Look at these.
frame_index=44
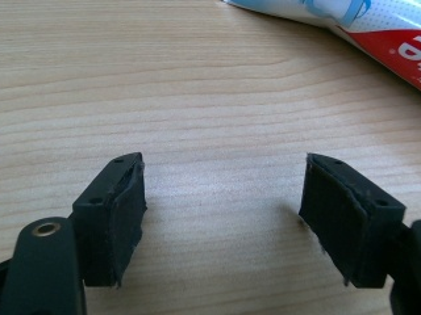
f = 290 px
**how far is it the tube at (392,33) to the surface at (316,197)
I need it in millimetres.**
85

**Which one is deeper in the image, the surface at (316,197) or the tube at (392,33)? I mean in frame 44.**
tube at (392,33)

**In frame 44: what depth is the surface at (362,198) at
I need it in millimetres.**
69

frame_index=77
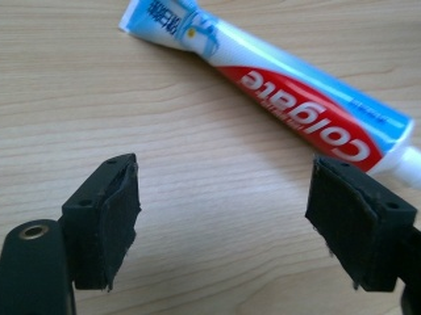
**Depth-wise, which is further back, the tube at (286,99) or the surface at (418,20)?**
surface at (418,20)

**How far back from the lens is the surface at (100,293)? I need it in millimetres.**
119

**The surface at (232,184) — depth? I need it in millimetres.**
150

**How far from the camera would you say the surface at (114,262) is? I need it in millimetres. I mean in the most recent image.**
72

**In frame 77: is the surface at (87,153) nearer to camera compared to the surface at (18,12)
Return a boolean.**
True

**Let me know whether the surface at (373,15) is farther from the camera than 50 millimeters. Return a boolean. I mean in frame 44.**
True

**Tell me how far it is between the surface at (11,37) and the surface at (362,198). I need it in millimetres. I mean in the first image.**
182

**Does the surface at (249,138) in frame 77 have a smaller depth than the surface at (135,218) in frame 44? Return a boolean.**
False

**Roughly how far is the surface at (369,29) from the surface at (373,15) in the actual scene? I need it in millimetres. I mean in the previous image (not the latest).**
6

